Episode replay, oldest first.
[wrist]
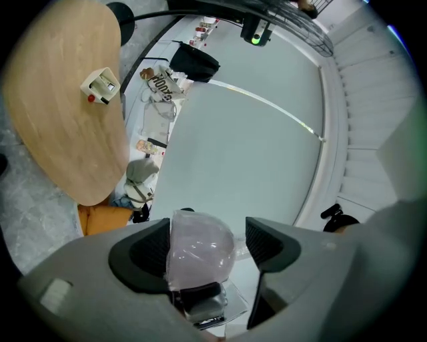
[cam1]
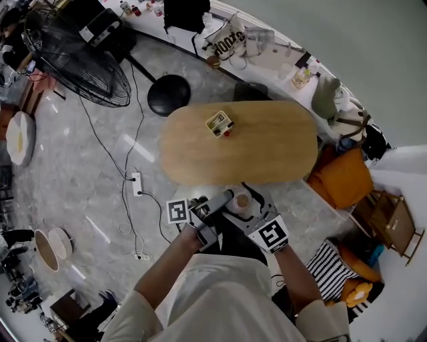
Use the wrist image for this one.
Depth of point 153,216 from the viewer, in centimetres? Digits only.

99.0

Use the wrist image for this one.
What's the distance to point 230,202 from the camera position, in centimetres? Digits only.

104.9

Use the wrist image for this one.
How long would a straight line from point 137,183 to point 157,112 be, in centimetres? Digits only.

64.9

